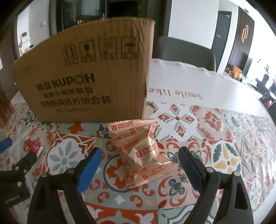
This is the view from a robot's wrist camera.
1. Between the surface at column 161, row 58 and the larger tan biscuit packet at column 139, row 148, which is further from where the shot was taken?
the surface at column 161, row 58
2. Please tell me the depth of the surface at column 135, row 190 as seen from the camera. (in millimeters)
110 millimeters
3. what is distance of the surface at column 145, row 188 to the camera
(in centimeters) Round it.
11 centimeters
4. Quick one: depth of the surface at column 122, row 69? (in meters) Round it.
0.10 meters
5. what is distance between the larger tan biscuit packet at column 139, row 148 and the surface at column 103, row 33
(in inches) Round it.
5 inches
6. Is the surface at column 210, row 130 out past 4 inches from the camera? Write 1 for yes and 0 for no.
1
